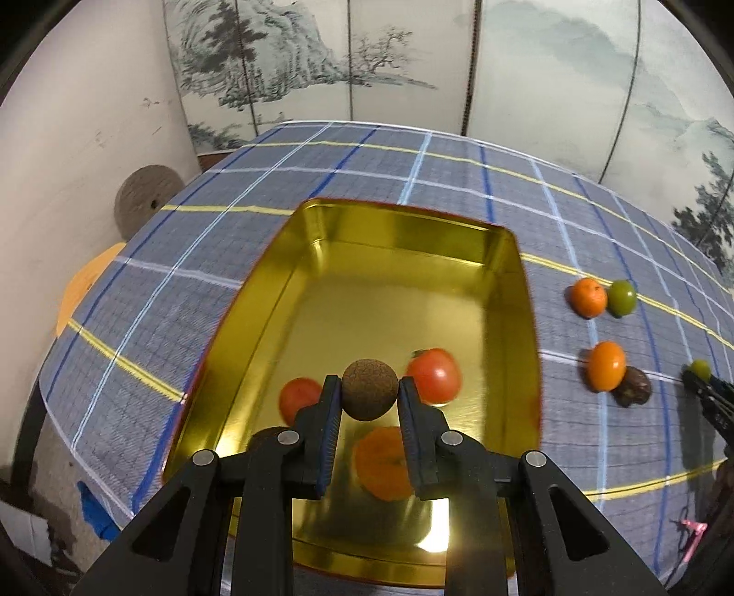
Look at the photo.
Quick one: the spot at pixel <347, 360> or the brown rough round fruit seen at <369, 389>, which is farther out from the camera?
the spot at pixel <347, 360>
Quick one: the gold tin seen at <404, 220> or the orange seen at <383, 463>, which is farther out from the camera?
the gold tin
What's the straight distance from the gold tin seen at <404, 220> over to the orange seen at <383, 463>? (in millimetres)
about 179mm
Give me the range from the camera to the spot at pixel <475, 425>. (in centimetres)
about 15.8cm
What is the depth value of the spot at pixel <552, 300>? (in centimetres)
about 21.8cm
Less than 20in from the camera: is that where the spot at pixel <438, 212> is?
yes
